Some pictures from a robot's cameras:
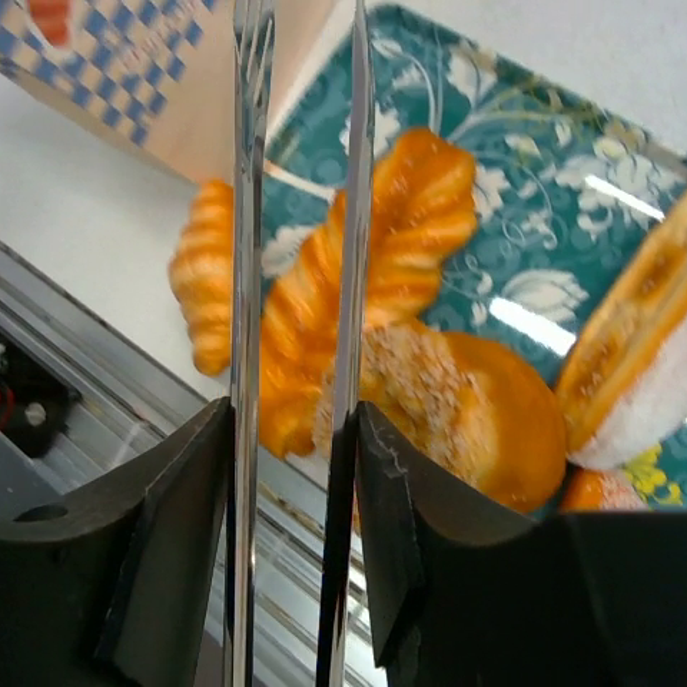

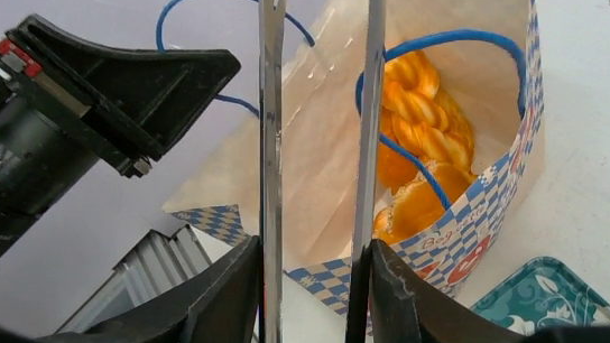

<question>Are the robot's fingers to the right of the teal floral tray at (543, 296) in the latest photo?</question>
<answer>Nope.</answer>
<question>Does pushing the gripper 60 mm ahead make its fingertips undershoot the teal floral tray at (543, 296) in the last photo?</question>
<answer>Yep.</answer>
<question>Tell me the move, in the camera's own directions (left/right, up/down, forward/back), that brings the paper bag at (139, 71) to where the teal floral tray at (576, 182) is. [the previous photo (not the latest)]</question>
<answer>269 mm to the right, 57 mm down, 29 mm forward.</answer>
